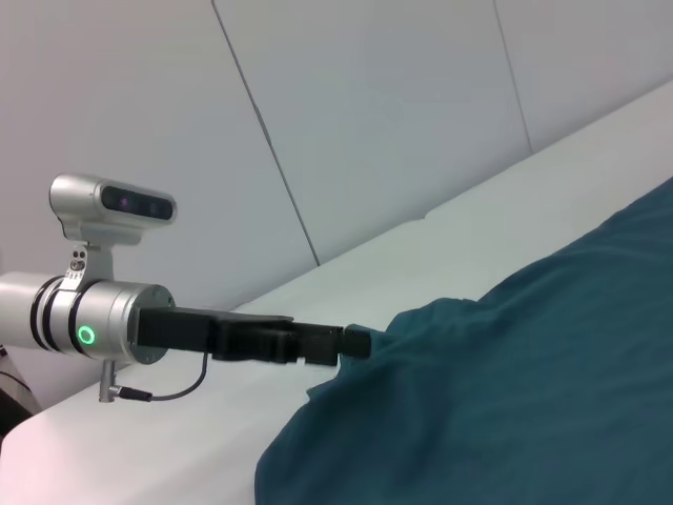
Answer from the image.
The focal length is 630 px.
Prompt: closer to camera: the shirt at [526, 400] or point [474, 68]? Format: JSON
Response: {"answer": "shirt at [526, 400]"}

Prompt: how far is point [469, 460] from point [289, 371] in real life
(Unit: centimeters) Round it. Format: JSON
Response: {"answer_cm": 26}

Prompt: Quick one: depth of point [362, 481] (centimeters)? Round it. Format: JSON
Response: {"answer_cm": 44}

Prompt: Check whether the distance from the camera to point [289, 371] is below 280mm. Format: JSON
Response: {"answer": false}

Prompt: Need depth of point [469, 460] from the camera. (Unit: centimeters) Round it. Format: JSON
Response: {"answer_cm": 43}

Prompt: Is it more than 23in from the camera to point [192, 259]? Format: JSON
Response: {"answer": true}

